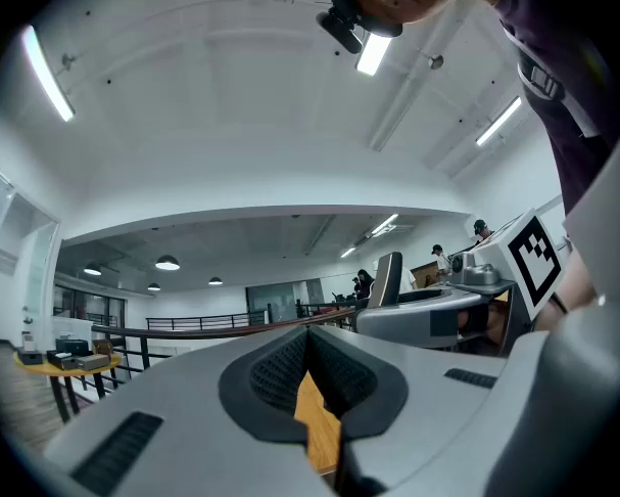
Please identify which of pixel (331, 123) and pixel (424, 258) is nearest the camera. Tell me briefly.
=> The nearer one is pixel (331, 123).
Please identify which of pixel (303, 182) and pixel (346, 137) is nearest the camera. Tell me briefly.
=> The nearer one is pixel (303, 182).
Please identify which of pixel (295, 114) and pixel (228, 174) is nearest the camera. Tell me briefly.
=> The nearer one is pixel (228, 174).
Less than 2 metres from the camera: is that where pixel (421, 152) is? True or false?
=> False
what's the real distance pixel (228, 174) to pixel (424, 258)
Measure in m. Tell me briefly.
=> Somewhere around 6.21 metres.
